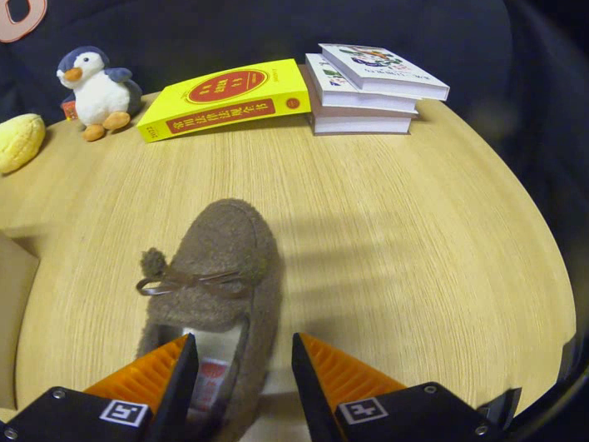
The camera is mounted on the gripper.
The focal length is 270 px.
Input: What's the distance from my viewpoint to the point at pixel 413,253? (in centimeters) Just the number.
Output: 24.5
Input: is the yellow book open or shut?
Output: shut, lying flat
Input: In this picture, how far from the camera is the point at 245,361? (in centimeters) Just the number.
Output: 13.6
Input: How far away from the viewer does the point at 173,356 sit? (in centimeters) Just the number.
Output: 10.9
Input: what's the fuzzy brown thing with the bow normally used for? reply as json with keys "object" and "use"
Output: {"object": "shoe", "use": "worn on the foot to keep it warm and protected"}
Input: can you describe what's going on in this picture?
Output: a gripper with orange finger pads is reaching over a light wooden table, with a fuzzy brown shoe with a bow right in front of it. toward the back there's a plush penguin, a thick yellow book and a small stack of white books. the background is dark fabric, and something yellow and a bit of a brown box-like thing show at the left edge.
